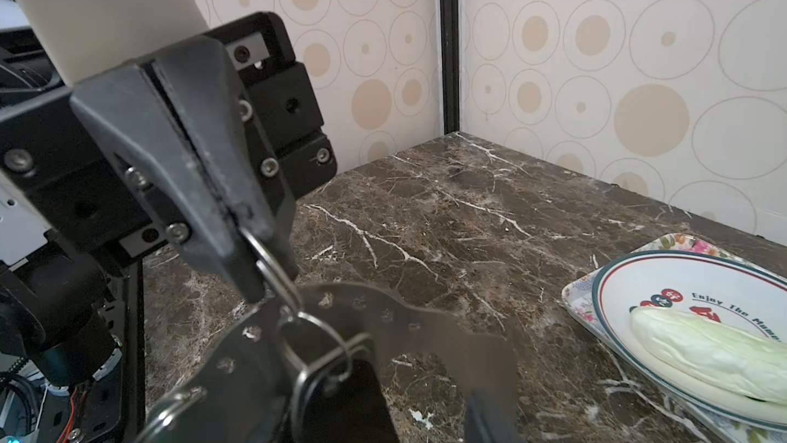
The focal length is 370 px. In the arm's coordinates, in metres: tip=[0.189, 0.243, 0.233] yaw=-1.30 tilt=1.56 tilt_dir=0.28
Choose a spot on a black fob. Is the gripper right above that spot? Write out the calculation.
Black fob: pixel (347, 431)
Where the gripper would land: (381, 415)
Gap right in the image ≈ -0.007 m
Gap up in the image ≈ -0.013 m
Image right, in the arm's axes = (cos(yaw), sin(yaw)) = (cos(-1.30), sin(-1.30)) = (0.267, -0.964)
Image up, in the arm's axes = (-sin(yaw), cos(yaw)) = (0.964, 0.267)
Move = gap right × image right + gap up × image up = -0.007 × (0.267, -0.964) + (-0.013) × (0.964, 0.267) = (-0.014, 0.003) m
New position = tip + move = (0.189, 0.243) + (-0.014, 0.003) = (0.175, 0.246) m
Distance to move = √((-0.014)² + 0.003²) = 0.014 m
Lined up (within 0.02 m)? 0.014 < 0.02, so yes
